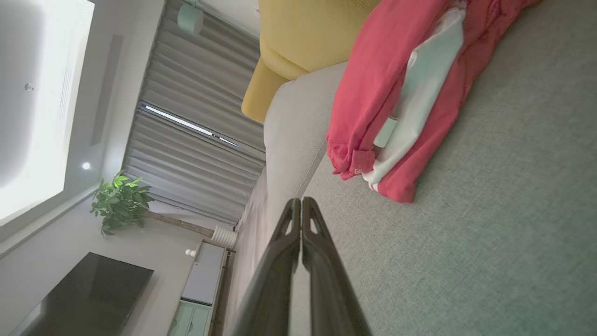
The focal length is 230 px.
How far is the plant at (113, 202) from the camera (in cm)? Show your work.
Physical size ~ 71.3 cm
Endpoints: (91, 209), (147, 194)
Size in the image = sqrt((147 - 91)**2 + (209 - 194)**2) = 58 px
Distance = focal length * physical size / size in the image = 230 * 71.3 / 58 = 282.7 cm
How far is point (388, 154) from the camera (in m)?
0.196
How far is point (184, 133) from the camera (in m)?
3.499
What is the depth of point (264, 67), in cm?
247.3
